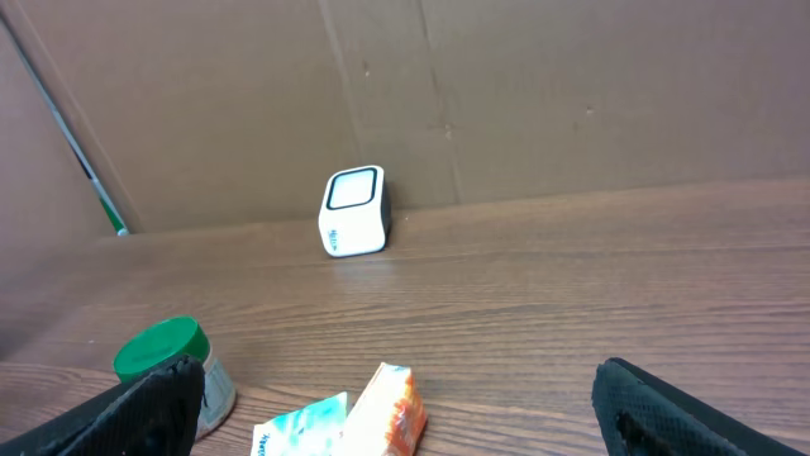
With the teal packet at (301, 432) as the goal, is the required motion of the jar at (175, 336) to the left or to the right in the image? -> Right
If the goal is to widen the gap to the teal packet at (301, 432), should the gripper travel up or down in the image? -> Up
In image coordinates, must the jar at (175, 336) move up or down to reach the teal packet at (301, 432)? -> Down
